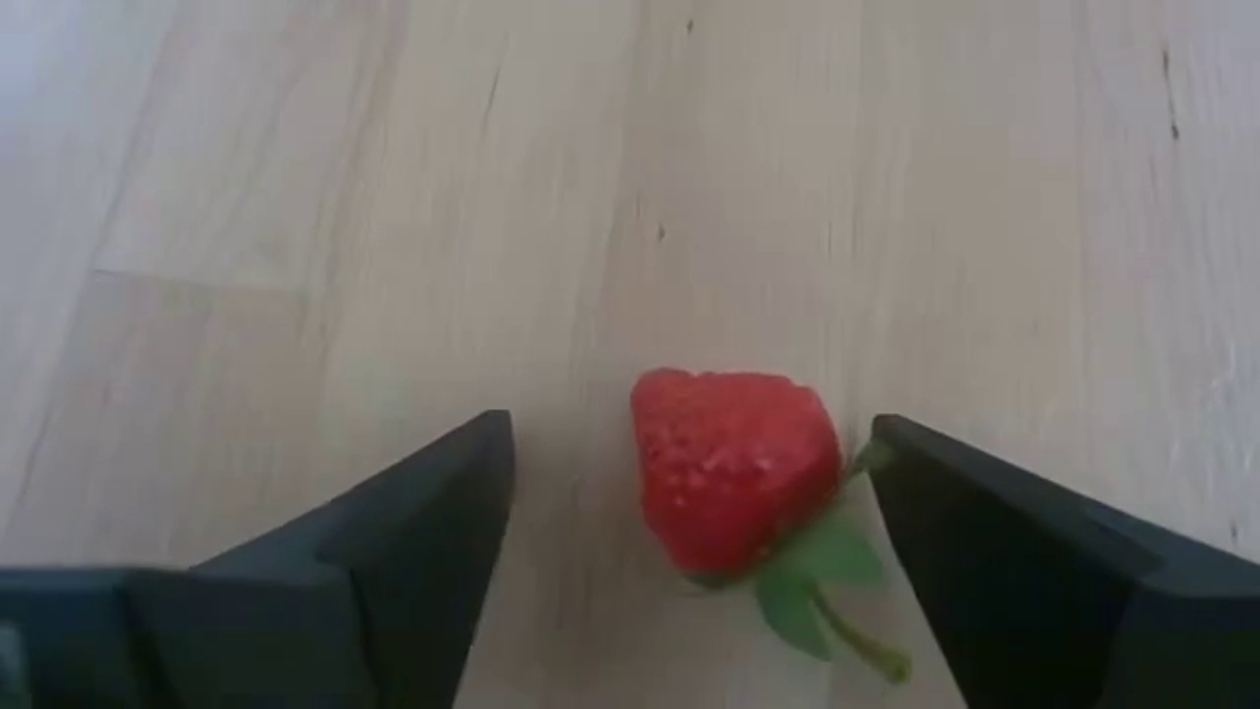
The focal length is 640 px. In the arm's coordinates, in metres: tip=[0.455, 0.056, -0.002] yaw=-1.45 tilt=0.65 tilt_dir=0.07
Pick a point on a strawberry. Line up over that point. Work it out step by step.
Strawberry: at (733, 430)
Going straight down, the gripper lands at: (690, 459)
Offset right in the image: about 0.004 m
Offset up in the image: about 0.002 m
Image right, in the arm's axes = (cos(yaw), sin(yaw)) = (cos(-1.45), sin(-1.45)) = (0.121, -0.993)
Image up, in the arm's axes = (-sin(yaw), cos(yaw)) = (0.993, 0.121)
Move = offset right * image right + offset up * image up = 0.004 * (0.121, -0.993) + 0.002 * (0.993, 0.121) = (0.002, -0.004) m
Goal = tip + move = (0.455, 0.056) + (0.002, -0.004) = (0.457, 0.052) m
Distance to move = sqrt(0.002^2 + (-0.004)^2) = 0.004 m
Lined up to begin with (within 0.02 m)? 0.004 < 0.02, so yes
